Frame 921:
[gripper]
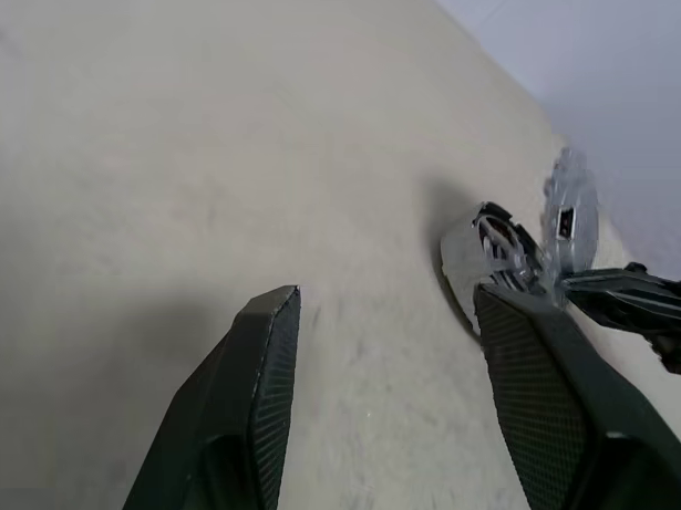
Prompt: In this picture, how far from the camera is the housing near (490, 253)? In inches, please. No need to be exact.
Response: 8 inches.

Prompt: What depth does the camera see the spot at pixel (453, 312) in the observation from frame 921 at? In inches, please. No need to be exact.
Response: 8 inches.

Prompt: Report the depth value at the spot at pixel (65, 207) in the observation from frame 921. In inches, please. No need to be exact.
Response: 4 inches.

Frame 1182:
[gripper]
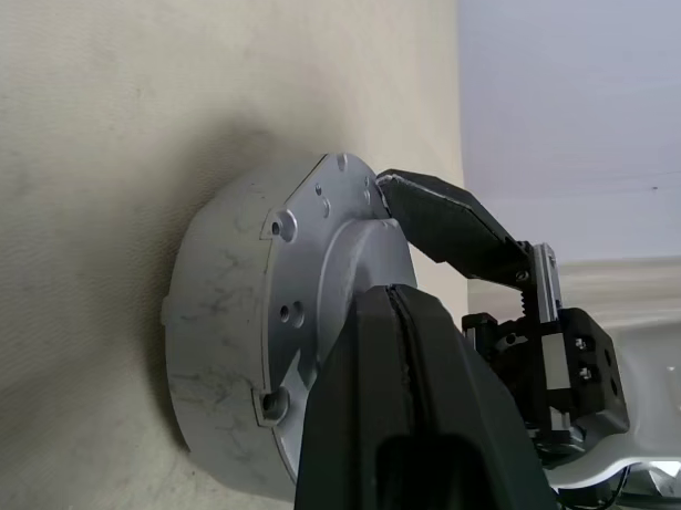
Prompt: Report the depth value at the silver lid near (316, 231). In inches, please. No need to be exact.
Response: 4 inches.

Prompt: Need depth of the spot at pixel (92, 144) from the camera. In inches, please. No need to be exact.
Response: 3 inches.

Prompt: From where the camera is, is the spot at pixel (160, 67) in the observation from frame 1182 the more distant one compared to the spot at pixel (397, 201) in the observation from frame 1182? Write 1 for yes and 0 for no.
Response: 0

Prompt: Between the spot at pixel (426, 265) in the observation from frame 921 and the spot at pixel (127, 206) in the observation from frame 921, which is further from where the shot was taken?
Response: The spot at pixel (426, 265) in the observation from frame 921.

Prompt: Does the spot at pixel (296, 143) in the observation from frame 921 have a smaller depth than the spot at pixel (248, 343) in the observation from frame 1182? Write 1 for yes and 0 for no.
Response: 0

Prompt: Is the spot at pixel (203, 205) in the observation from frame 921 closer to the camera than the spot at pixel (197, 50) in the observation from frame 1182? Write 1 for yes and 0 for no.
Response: 0

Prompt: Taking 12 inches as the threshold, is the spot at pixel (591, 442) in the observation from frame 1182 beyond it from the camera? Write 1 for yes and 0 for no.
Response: 0

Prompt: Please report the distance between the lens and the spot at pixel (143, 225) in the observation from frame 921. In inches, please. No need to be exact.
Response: 4 inches.

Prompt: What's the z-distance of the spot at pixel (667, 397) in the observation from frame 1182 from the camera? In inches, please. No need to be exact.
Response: 6 inches.

